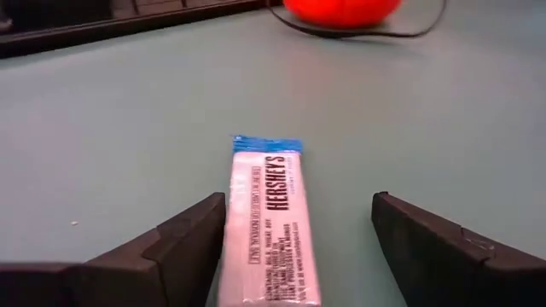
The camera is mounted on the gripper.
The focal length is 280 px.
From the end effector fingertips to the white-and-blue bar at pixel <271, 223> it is 18 mm.
